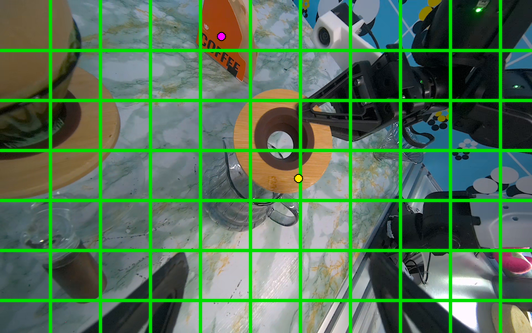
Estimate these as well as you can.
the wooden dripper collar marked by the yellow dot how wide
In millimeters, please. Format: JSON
{"result_mm": 101}
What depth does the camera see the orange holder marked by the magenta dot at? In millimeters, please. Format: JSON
{"result_mm": 337}
